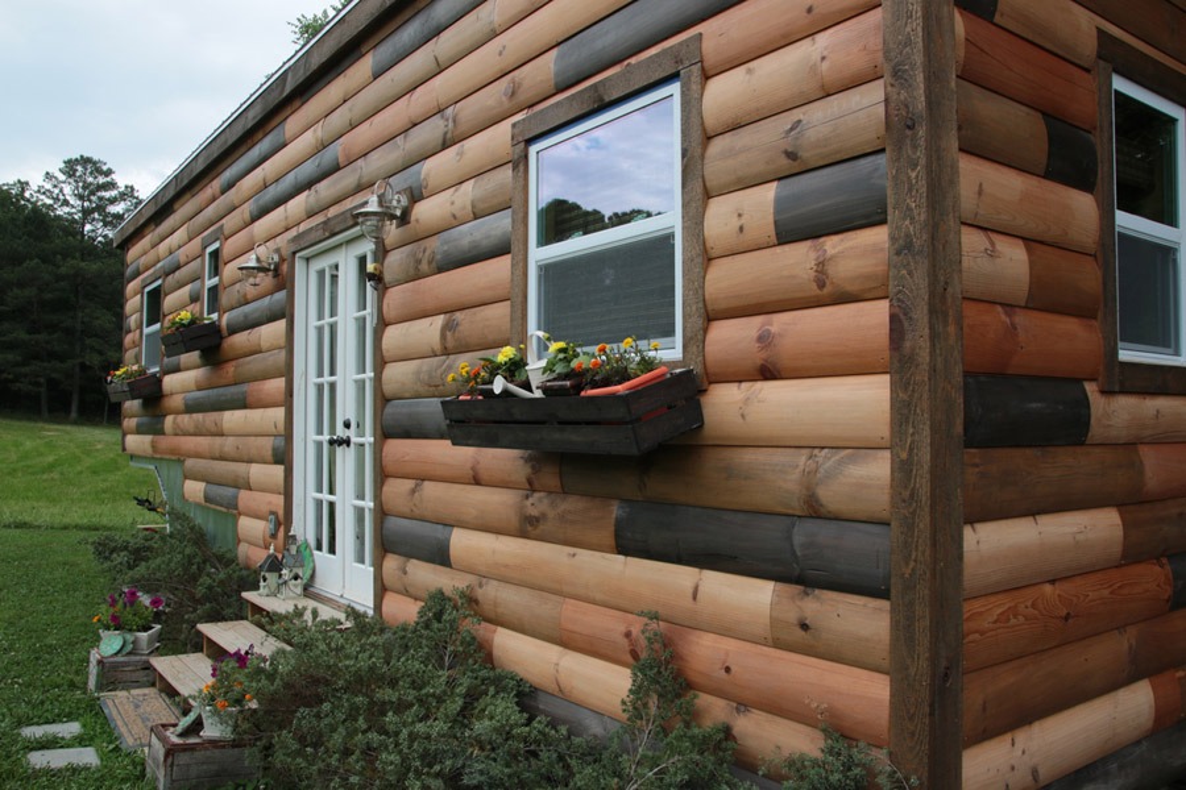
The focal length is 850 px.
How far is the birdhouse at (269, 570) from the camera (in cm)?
577.3
